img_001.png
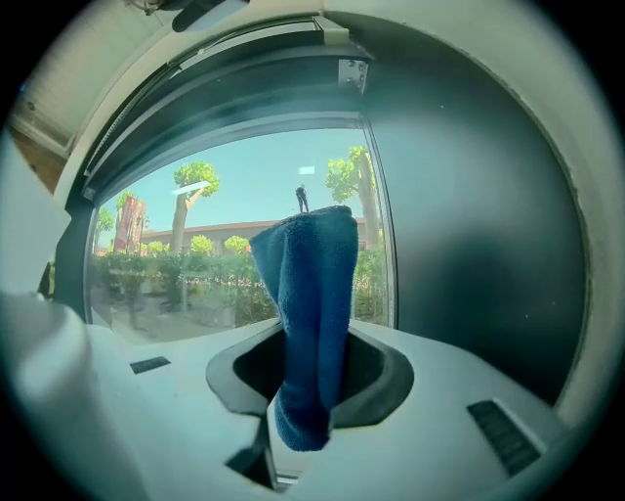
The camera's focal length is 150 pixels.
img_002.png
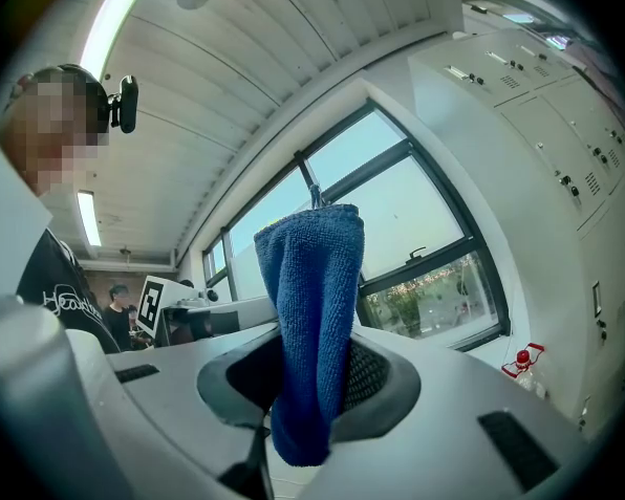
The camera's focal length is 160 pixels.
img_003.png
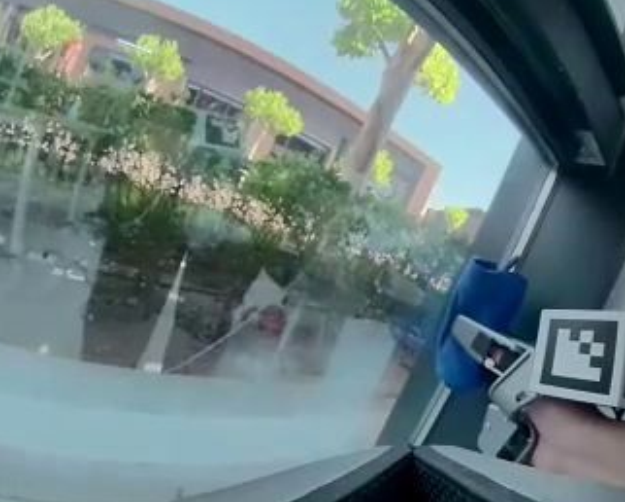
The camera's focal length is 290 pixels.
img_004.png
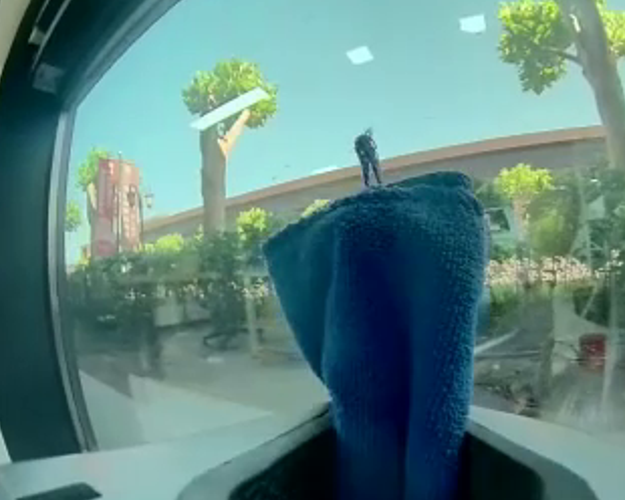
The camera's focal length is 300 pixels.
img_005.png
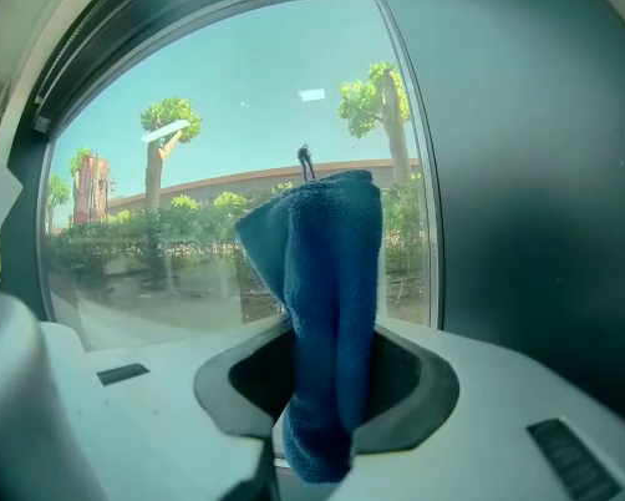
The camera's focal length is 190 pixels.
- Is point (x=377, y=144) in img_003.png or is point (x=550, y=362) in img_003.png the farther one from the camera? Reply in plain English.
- That's point (x=377, y=144) in img_003.png.
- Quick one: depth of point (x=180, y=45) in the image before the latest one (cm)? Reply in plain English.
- 30.1 centimetres or so.
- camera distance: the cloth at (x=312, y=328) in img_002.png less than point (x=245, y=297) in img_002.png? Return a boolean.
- true
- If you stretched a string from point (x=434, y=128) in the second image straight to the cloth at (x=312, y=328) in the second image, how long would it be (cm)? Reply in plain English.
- They're about 112.3 centimetres apart.
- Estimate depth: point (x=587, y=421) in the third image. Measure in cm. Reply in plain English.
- Point (x=587, y=421) in the third image sits about 12.0 centimetres away.
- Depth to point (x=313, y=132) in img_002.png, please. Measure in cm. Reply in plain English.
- It's about 141.0 centimetres away.
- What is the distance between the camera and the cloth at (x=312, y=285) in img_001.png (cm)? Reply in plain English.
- Its depth is about 7.8 centimetres.
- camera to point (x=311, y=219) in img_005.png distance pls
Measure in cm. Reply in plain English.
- Maybe 8.3 centimetres.
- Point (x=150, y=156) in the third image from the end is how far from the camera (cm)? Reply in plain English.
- The depth is 22.8 centimetres.
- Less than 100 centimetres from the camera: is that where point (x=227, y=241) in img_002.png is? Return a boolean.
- false
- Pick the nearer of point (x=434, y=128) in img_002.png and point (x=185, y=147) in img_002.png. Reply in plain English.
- That's point (x=434, y=128) in img_002.png.
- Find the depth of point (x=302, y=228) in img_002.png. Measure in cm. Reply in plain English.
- The depth is 8.2 centimetres.
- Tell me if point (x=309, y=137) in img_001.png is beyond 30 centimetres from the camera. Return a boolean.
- false
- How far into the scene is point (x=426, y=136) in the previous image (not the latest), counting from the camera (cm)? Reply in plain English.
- About 19.8 centimetres.
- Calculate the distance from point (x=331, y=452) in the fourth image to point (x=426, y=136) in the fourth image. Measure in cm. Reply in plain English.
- That's roughly 19.9 centimetres.
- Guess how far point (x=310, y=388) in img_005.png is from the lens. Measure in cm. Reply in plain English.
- 8.5 centimetres or so.
